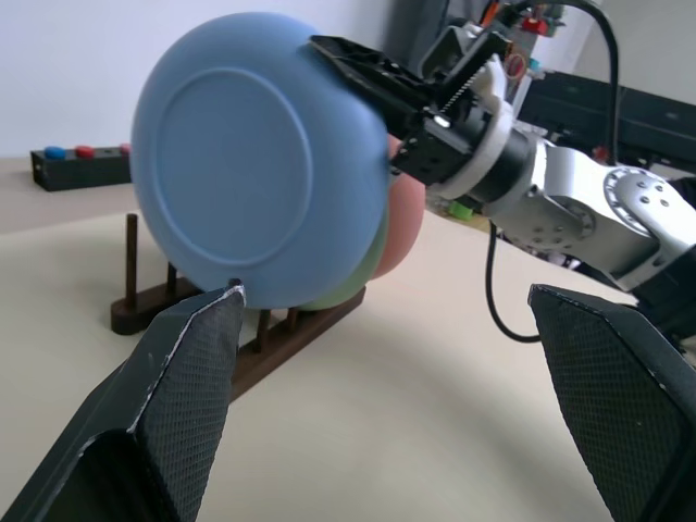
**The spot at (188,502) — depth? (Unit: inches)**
2.7 inches

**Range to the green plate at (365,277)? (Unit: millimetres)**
299 millimetres

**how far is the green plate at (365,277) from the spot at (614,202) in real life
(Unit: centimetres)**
16.0 centimetres

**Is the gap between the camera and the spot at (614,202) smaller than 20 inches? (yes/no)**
yes

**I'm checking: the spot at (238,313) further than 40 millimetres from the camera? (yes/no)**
yes

